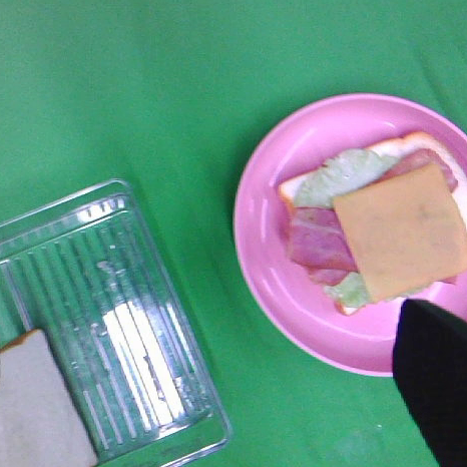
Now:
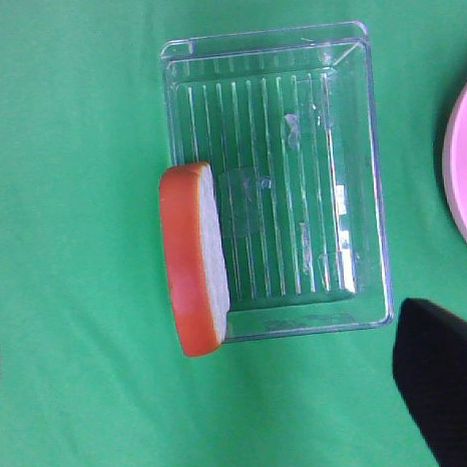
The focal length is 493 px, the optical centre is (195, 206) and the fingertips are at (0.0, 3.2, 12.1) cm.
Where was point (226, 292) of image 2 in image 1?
[89, 447]
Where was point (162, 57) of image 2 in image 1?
out of view
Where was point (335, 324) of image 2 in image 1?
[187, 454]
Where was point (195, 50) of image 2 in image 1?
out of view
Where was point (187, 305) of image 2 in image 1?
out of view
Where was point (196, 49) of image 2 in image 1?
out of view
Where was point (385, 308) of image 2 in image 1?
[224, 425]
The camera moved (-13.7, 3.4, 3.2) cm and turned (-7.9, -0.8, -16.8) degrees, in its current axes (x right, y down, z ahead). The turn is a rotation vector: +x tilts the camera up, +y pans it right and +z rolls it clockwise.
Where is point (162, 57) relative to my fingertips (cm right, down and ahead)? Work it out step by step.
Match in image 1: out of view, so can't triangulate
Estimated depth ~ 32.6 cm
Right of the camera = (x - centre x) * depth / focal length = (162 - 195) * 32.6 / 493 = -2.2 cm
Down from the camera = (y - centre y) * depth / focal length = (57 - 206) * 32.6 / 493 = -9.9 cm
From the fingertips = (right, down, depth) - fingertips = (-2.2, -9.9, 32.6) - (0.0, 3.2, 12.1) = (-2.2, -13.1, 20.5) cm
Between the fingers? no
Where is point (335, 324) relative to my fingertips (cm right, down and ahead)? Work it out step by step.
Match in image 1: (187, 454)
Lens distortion: small
Corrected for the turn = (187, 454) rotated by (7.9, 0.8, 16.8) degrees = (136, 364)
Parallax in x = 136 - 335 = -199 px
Pixels from centre = 136 - 195 = -59 px
Depth = (focal length * move right - pixels from centre * move ahead) / parallax = (493 * (-13.7) - (-59) * 3.2) / (-199) = (-6754.1 - (-188.8)) / (-199) = -6565.3 / (-199) = 33.0 cm
Right of the camera = (x - centre x) * depth / focal length = (335 - 195) * 33.0 / 493 = 9.4 cm
Down from the camera = (y - centre y) * depth / focal length = (324 - 206) * 33.0 / 493 = 7.9 cm
From the fingertips = (right, down, depth) - fingertips = (9.4, 7.9, 33.0) - (0.0, 3.2, 12.1) = (9.4, 4.7, 20.9) cm
Between the fingers? no
